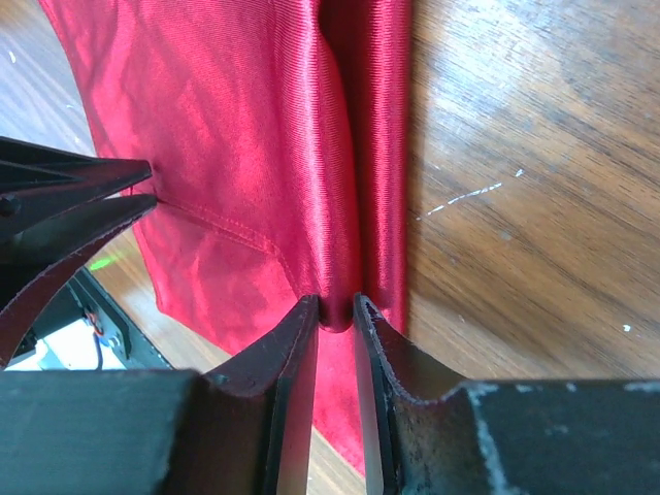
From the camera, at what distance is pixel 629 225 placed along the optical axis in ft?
0.327

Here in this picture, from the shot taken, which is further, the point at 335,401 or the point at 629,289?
the point at 335,401

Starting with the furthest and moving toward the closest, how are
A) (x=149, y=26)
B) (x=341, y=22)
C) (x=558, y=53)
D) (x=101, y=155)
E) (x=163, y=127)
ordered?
(x=101, y=155) > (x=163, y=127) > (x=149, y=26) > (x=341, y=22) > (x=558, y=53)

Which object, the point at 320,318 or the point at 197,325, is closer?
the point at 320,318

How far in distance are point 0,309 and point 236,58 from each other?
145 mm

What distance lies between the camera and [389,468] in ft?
0.242

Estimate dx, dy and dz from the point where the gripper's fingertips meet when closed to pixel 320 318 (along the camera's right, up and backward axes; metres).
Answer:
(-0.006, -0.007, -0.011)

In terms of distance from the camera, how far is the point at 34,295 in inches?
7.39

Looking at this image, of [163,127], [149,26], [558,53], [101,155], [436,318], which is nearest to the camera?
[558,53]

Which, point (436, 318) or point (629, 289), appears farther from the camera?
point (436, 318)

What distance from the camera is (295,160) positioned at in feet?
0.456

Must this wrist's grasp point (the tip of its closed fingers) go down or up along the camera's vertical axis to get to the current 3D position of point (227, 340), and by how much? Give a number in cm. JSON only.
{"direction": "down", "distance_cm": 4.3}

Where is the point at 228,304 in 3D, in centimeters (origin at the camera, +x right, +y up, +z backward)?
(-7.0, -3.2, -25.7)

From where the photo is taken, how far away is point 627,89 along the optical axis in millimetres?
89

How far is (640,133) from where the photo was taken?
0.091m

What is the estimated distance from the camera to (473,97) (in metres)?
0.110

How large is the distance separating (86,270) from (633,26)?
1.689ft

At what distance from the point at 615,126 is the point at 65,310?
0.528 m

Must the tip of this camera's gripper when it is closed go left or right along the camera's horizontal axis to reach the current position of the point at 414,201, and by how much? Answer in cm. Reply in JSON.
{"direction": "right", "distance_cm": 2.7}

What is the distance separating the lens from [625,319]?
110 mm

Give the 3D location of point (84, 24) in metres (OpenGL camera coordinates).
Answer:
(-0.140, 0.127, -0.221)

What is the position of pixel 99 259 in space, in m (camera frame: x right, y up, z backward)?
(-0.242, -0.005, -0.408)

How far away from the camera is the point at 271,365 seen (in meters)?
0.083

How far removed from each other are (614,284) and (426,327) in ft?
0.224

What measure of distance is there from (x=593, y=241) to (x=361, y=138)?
7.4cm

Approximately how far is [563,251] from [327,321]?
8.6 centimetres

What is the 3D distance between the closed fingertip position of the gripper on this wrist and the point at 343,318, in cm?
1.1
